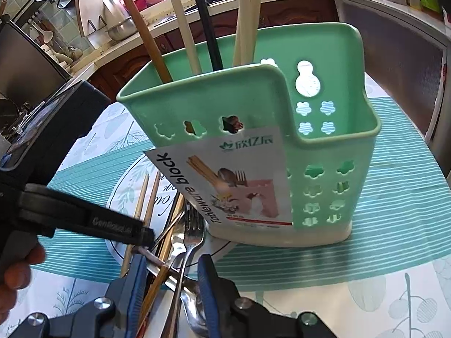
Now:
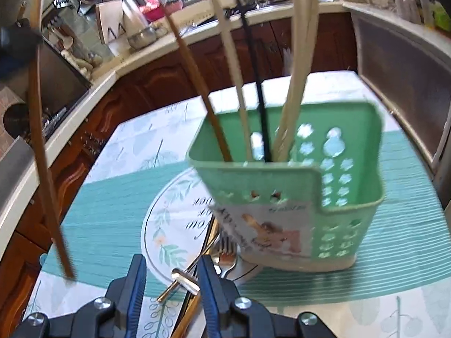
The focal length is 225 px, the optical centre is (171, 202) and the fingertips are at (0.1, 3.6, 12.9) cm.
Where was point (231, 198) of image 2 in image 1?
[173, 137]
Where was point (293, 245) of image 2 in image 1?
[266, 205]
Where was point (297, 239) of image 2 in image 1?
[270, 195]
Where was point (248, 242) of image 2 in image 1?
[209, 206]
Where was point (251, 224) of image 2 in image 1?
[203, 174]
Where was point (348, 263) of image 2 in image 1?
[343, 234]
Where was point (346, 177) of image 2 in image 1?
[329, 124]
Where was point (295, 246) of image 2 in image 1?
[270, 206]
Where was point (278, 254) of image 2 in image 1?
[251, 223]
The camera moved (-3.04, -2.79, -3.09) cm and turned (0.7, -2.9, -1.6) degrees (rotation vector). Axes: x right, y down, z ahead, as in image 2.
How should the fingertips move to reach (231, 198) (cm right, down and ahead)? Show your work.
In image 1: (173, 137)
Lens distortion: small
Corrected for the turn = (173, 137) rotated by (-0.7, 2.9, 1.6) degrees = (186, 140)
Shift in y = 140 − 198 = -58 px
Pixels from centre = 140 − 202 = -62 px
Depth = (focal length × move down − pixels from centre × move ahead) ÷ shift = (225 × (-2.79) − (-62) × (-3.09)) ÷ (-58) = (-627.75 − 191.58) ÷ (-58) = -819.33 ÷ (-58) = 14.1 cm
Right of the camera = (x − centre x) × depth ÷ focal length = (231 − 171) × 14.1 ÷ 225 = 3.8 cm
Down from the camera = (y − centre y) × depth ÷ focal length = (198 − 202) × 14.1 ÷ 225 = -0.3 cm
Offset = (right, down, depth) − fingertips = (3.8, -0.3, 14.1) − (0.1, 3.6, 12.9) = (3.7, -3.9, 1.2) cm
If I closed now, would that point be between the fingertips? no
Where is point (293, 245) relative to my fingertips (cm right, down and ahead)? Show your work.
In image 1: (266, 205)
Lens distortion: too large to triangulate
Depth by eye ≈ 15.0 cm
Right of the camera ≈ 9.2 cm
Down from the camera ≈ 3.3 cm
Offset = (right, down, depth) − fingertips = (9.2, 3.3, 15.0) − (0.1, 3.6, 12.9) = (9.1, -0.3, 2.1) cm
If I closed now, would that point be between the fingertips? no
